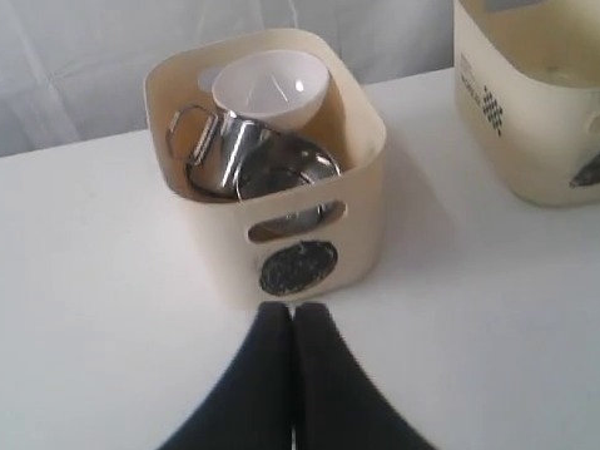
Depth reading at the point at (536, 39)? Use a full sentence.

Looking through the camera, the point at (536, 39) is about 27.6 inches away.

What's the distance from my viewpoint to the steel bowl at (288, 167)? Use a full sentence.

The range from the camera to the steel bowl at (288, 167) is 20.7 inches.

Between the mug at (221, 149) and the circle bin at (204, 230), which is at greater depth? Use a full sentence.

Seen from the camera, of the mug at (221, 149) and the circle bin at (204, 230) the further one is the mug.

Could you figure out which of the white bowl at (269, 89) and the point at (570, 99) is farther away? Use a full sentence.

Of the white bowl at (269, 89) and the point at (570, 99), the one farther from the camera is the white bowl at (269, 89).

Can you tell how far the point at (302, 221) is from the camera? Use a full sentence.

The estimated depth of the point at (302, 221) from the camera is 18.6 inches.

